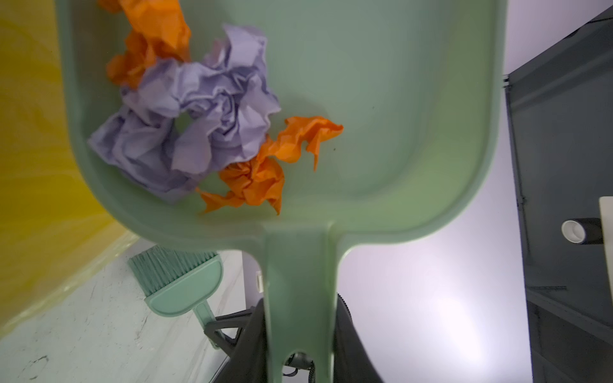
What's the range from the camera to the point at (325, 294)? ~75 millimeters
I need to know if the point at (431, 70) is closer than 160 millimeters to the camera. yep
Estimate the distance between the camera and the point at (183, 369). ~471 millimeters
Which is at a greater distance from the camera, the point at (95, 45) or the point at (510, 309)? the point at (510, 309)
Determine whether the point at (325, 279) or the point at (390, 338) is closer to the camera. the point at (325, 279)
